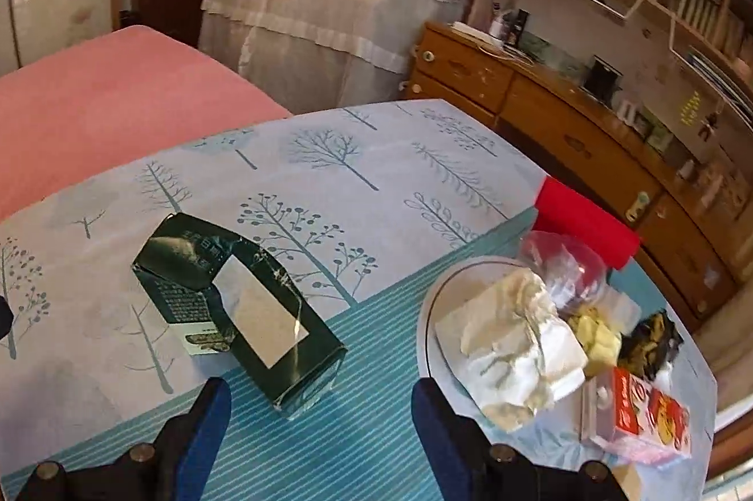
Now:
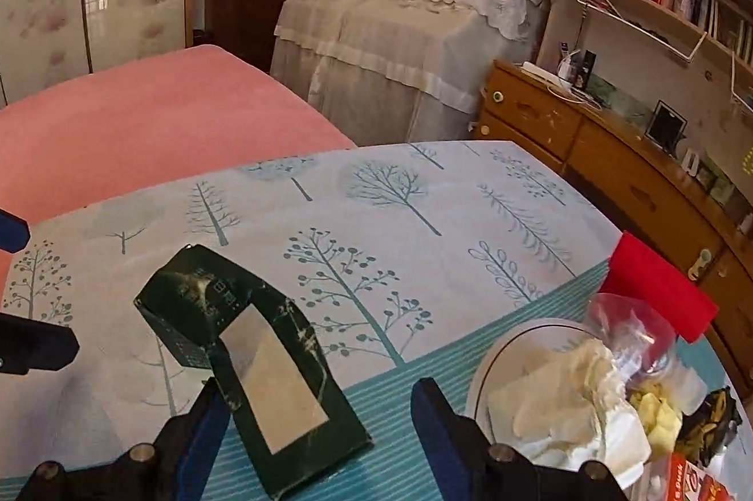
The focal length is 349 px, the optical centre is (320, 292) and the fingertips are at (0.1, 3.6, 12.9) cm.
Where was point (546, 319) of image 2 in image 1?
[482, 257]
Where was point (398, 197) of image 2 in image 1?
[336, 158]
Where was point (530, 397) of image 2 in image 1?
[472, 321]
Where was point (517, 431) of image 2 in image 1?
[464, 350]
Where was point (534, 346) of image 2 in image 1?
[471, 280]
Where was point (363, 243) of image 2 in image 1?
[308, 202]
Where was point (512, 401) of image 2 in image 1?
[457, 326]
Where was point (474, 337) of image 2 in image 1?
[417, 276]
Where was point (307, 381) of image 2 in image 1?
[287, 308]
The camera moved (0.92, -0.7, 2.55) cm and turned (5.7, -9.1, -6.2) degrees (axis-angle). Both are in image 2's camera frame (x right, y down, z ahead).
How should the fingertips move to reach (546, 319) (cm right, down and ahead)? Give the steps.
Same point in image 1: (482, 257)
Lens distortion: too large to triangulate
Depth by eye ~ 22.4 cm
Right of the camera ~ 17.1 cm
Down from the camera ~ 2.1 cm
Offset = (right, down, depth) - fingertips = (17.1, 2.1, 22.4) - (0.1, 3.6, 12.9) = (17.0, -1.5, 9.5) cm
Between the fingers? no
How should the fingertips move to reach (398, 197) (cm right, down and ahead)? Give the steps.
Same point in image 1: (336, 158)
Lens distortion: small
Without the rotation = (336, 158) rotated by (-5.7, 9.1, 6.2) degrees = (403, 199)
Disparity in x = 403 - 398 = 5 px, too small to triangulate
Depth by eye ~ 30.4 cm
Right of the camera ~ 7.1 cm
Down from the camera ~ -8.6 cm
Offset = (right, down, depth) - fingertips = (7.1, -8.6, 30.4) - (0.1, 3.6, 12.9) = (7.0, -12.2, 17.5) cm
Between the fingers? no
